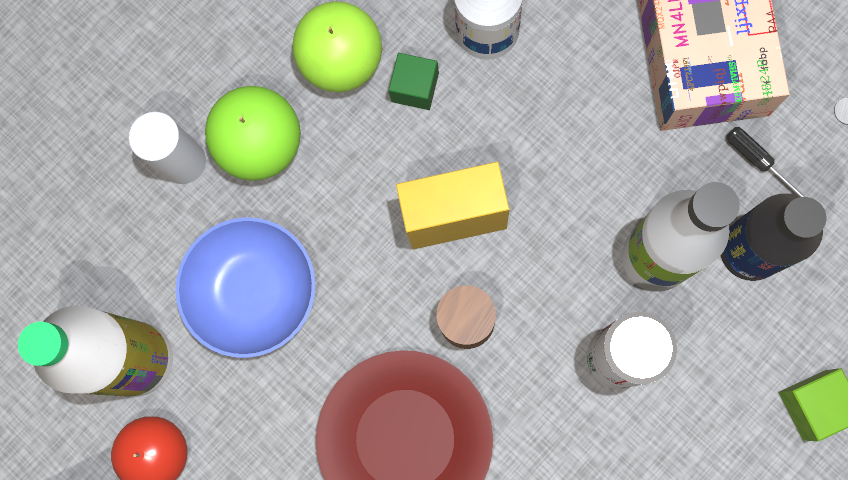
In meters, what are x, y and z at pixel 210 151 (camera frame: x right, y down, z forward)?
(-0.181, -0.075, 0.890)

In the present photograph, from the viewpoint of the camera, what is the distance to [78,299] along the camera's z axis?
0.93m

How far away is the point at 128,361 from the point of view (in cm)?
80.2

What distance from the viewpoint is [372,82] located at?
94.8 cm

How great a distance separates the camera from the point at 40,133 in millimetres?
956

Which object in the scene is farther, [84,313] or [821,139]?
[821,139]

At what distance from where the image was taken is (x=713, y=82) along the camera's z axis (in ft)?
2.84

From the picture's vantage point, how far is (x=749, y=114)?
35.77 inches

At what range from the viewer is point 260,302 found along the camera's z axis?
3.005 feet

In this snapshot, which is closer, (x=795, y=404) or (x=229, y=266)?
(x=795, y=404)

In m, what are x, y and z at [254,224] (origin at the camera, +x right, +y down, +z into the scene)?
(-0.146, -0.013, 0.904)

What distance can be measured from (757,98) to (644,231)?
0.17 metres

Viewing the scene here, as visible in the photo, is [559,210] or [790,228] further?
[559,210]

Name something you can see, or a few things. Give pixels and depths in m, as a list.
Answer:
- box (454, 205): 0.834 m
- screwdriver (755, 154): 0.903 m

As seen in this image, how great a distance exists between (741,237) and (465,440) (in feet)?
0.92

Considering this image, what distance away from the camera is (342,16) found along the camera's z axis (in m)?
0.89

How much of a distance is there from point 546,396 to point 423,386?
0.10 metres

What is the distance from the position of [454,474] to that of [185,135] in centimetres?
36.4
